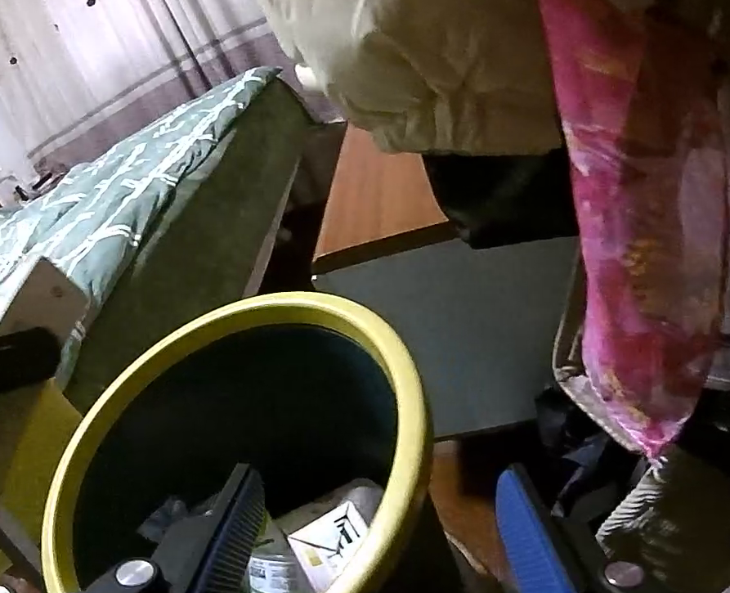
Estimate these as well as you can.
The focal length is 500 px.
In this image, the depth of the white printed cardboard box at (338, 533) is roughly 0.24 m.
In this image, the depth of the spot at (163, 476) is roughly 0.32 m.
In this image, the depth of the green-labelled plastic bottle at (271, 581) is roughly 0.28 m.
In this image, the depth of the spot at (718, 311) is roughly 0.10 m.
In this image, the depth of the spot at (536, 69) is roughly 0.17 m.
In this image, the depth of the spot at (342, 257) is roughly 0.60 m.
